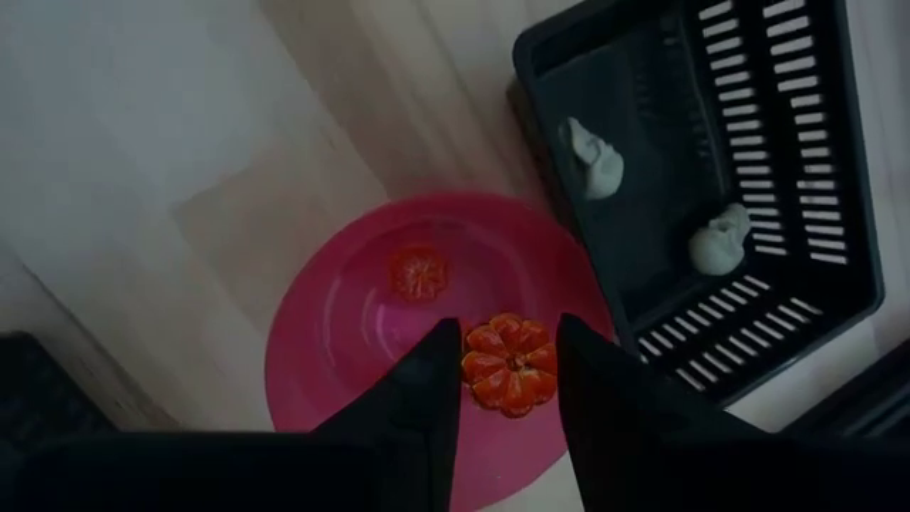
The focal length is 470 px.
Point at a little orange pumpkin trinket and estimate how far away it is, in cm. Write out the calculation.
Position in the image: (509, 357)
Edge pixels: (487, 322), (533, 406)
Apparent span = sqrt((533 - 487)**2 + (406 - 322)**2) = 96 px
True span ~ 2.0 cm
Distance = focal length * true span / apparent span = 470 * 2.0 / 96 = 9.8 cm
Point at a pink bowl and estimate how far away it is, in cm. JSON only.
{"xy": [346, 327], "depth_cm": 17.7}
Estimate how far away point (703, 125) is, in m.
0.206
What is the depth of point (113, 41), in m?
0.146
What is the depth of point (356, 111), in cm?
17.0
